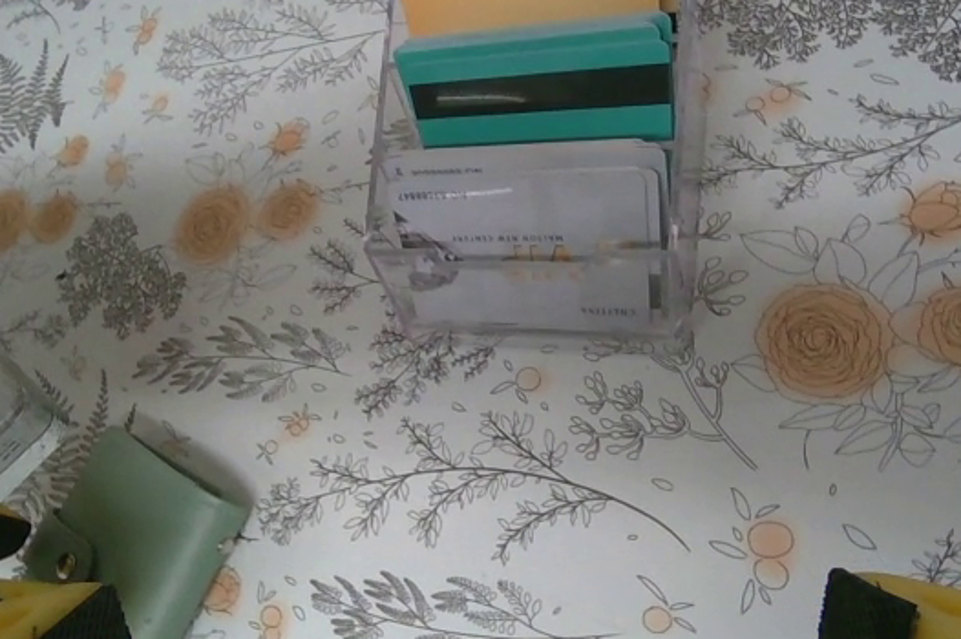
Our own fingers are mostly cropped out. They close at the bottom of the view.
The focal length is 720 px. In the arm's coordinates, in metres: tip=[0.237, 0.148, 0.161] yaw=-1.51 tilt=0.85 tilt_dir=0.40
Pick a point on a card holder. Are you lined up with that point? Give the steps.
Card holder: at (141, 528)
Spot straight below the gripper: (638, 601)
Gap right in the image ~ -0.184 m
Gap up in the image ~ 0.029 m
Image right, in the arm's axes = (cos(yaw), sin(yaw)) = (cos(-1.51), sin(-1.51)) = (0.061, -0.998)
Image up, in the arm's axes = (-sin(yaw), cos(yaw)) = (0.998, 0.061)
Move = gap right * image right + gap up * image up = -0.184 * (0.061, -0.998) + 0.029 * (0.998, 0.061) = (0.018, 0.185) m
New position = tip + move = (0.237, 0.148) + (0.018, 0.185) = (0.255, 0.333) m
Distance to move = sqrt(0.018**2 + 0.185**2) = 0.186 m
Lined up (within 0.02 m)? 0.186 >= 0.02, so no
